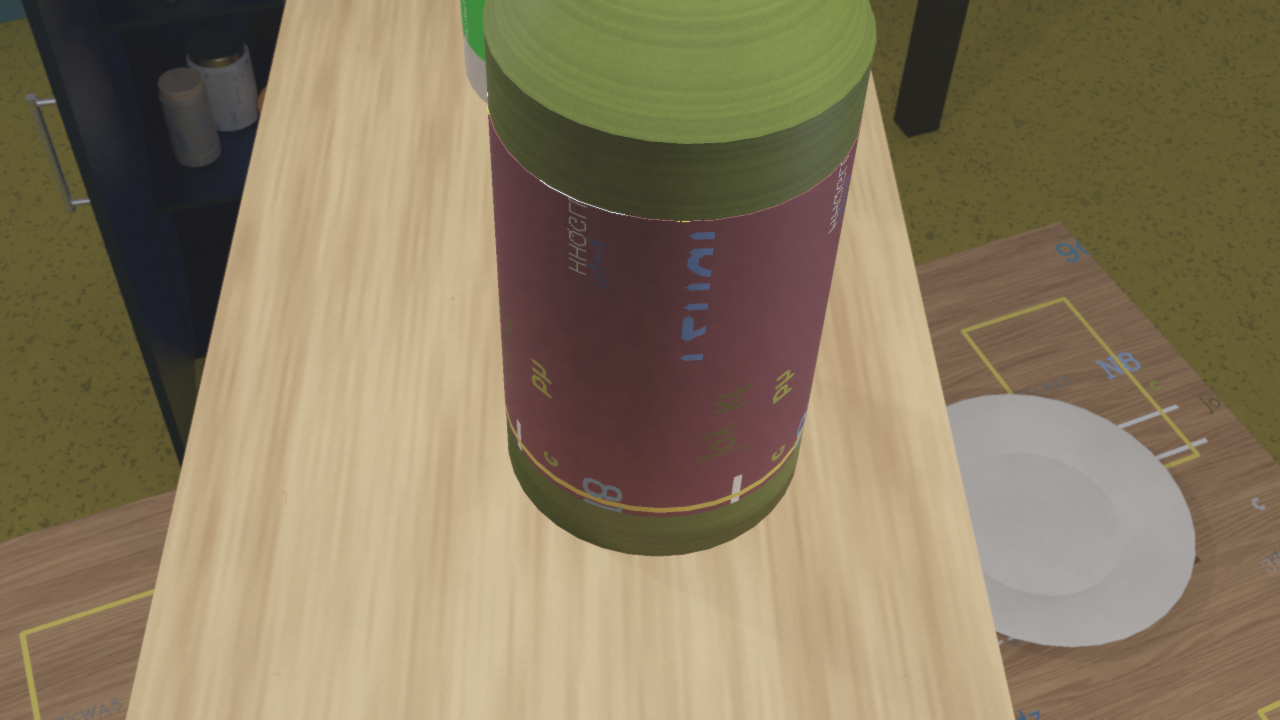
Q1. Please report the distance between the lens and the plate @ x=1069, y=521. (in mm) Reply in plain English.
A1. The camera is 944 mm from the plate @ x=1069, y=521.

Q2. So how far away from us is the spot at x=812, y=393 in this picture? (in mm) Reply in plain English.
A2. Roughly 348 mm from the viewpoint.

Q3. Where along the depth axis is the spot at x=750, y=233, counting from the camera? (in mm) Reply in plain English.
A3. It's roughly 246 mm from the lens.

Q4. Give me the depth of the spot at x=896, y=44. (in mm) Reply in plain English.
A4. The camera is 2831 mm from the spot at x=896, y=44.

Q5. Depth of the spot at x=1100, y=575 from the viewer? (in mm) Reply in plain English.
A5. 917 mm.

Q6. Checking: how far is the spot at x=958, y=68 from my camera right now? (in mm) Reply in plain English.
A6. Estimated at 2787 mm.

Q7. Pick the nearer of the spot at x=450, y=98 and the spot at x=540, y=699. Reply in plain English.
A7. The spot at x=540, y=699, I think.

